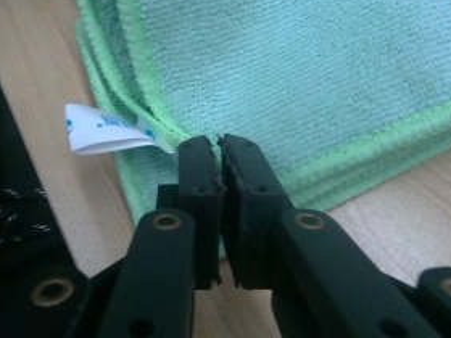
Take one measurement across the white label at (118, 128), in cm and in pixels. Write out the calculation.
True span ≈ 2.5 cm
Opposite edges: (66, 128), (152, 128)
Span in pixels = 152 - 66 = 86 px
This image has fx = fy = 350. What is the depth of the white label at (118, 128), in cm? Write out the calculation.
Depth = focal length × true span / span in pixels = 350 × 2.5 / 86 = 10.2 cm
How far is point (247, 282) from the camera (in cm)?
7.5
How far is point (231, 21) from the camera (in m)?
0.132
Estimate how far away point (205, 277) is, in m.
0.077
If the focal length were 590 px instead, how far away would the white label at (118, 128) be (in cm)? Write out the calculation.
Depth = focal length × true span / span in pixels = 590 × 2.5 / 86 = 17.2 cm
